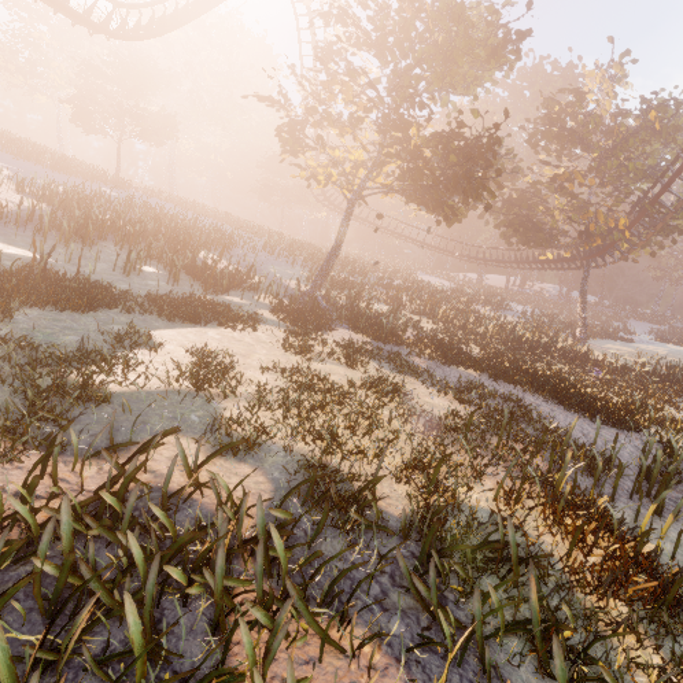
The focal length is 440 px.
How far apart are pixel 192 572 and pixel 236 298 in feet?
45.0

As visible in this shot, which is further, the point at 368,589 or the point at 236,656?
the point at 368,589

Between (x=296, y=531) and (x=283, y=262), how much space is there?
24.7 metres

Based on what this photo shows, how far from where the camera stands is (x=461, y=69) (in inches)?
716

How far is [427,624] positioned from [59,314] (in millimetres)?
10297

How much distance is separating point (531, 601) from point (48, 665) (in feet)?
13.5

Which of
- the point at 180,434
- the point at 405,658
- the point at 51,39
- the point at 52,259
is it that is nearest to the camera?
the point at 405,658

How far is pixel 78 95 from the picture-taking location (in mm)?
40145

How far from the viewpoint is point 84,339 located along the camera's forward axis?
9903 mm

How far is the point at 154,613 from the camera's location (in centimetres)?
416

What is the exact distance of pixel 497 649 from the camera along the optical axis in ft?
14.7

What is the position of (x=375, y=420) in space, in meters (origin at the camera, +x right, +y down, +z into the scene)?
(0.70, 1.54, 8.78)

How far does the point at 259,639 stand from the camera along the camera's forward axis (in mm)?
3944

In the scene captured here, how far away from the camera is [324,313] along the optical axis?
743 inches

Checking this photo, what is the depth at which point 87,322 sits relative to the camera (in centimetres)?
1084

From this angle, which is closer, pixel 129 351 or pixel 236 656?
pixel 236 656

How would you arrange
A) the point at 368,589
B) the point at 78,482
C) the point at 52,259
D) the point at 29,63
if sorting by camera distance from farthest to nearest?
the point at 29,63 > the point at 52,259 > the point at 78,482 > the point at 368,589

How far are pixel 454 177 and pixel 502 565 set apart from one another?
15515mm

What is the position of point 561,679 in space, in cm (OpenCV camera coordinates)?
(178, 269, 356)

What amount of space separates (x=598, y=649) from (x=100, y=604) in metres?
4.98

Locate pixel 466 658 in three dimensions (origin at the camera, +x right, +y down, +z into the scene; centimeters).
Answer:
(122, 302, 431)

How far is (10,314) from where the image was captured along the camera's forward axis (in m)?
9.80

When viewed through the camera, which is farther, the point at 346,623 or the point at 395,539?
the point at 395,539
